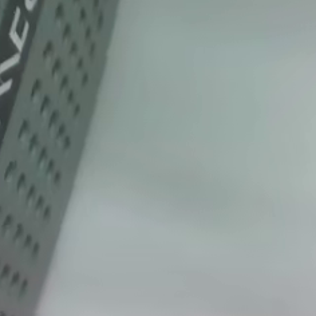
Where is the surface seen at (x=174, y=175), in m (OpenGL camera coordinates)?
(0.005, -0.006, -0.258)

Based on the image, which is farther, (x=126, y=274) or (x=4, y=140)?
(x=126, y=274)

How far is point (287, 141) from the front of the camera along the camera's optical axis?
0.260 metres

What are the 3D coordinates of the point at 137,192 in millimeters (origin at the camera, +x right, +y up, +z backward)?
(-7, -11, -258)

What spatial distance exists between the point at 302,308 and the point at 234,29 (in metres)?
0.092

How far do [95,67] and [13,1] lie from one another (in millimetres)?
87

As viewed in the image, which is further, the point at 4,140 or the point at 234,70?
the point at 234,70

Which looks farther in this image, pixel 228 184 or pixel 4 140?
pixel 228 184

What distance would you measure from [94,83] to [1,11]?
94 mm

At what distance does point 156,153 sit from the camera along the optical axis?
261mm

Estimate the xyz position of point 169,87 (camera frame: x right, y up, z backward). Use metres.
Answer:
(0.004, 0.023, -0.268)

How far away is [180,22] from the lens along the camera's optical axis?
0.902 ft

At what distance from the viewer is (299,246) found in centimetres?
25.0

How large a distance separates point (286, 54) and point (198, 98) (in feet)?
0.105

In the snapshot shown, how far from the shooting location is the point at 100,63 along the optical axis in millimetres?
255

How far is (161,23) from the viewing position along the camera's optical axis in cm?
27.5

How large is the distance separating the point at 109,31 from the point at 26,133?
0.080 meters

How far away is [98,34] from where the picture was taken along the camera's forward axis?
0.792ft

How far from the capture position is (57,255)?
0.253m

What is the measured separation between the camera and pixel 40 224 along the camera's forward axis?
0.219 metres
